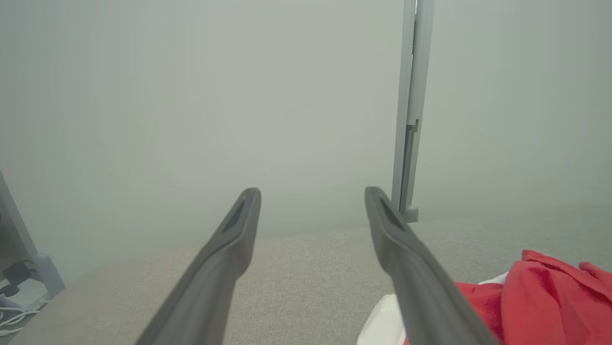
Am I right that the surface at (x=599, y=173) is closer to the camera than the surface at (x=601, y=75), or not? Write 1 for yes and 0 for no. -> 0
Am I right that the surface at (x=541, y=105) is closer to the camera than the surface at (x=124, y=47), or not? Write 1 for yes and 0 for no. -> 0
What's the distance from my viewpoint to the surface at (x=55, y=241)? -> About 68.6 centimeters.
Distance from the surface at (x=55, y=241) to the surface at (x=541, y=105)? -> About 139.4 centimeters.
So how far is the surface at (x=599, y=173) from the surface at (x=601, y=75)? -> About 34.2 centimeters.
How far is the surface at (x=587, y=1) from me, looking through this camera? -> About 62.8 centimeters.
Can you tell how far the surface at (x=301, y=49) is from the camera? -> About 61.1 centimeters.
